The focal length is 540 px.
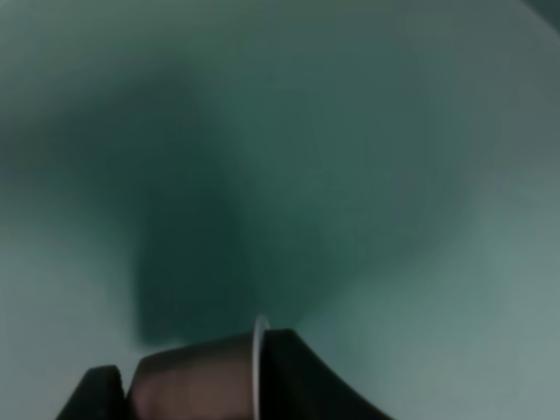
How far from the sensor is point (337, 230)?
12.0 centimetres

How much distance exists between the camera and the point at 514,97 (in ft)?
0.376

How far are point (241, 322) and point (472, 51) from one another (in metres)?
0.076

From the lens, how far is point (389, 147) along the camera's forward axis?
117 mm

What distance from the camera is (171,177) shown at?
120 mm

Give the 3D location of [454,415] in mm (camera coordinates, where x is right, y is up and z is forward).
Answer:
(40, -47, 124)

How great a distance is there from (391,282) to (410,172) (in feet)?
0.081

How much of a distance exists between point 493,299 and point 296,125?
5.8 cm

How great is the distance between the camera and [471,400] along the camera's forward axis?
0.124 m

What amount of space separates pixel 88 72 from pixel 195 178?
32 mm

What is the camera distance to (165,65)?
11.7cm

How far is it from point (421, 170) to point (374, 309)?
0.033m

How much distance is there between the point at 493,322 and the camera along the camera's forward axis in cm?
12.2

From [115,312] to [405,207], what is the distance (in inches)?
2.75

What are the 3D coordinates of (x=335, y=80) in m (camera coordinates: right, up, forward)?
(0.012, 0.027, 0.116)

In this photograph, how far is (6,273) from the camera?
125mm

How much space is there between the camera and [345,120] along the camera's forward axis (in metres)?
0.117

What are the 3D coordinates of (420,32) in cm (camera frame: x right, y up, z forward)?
(2.9, 3.7, 11.4)
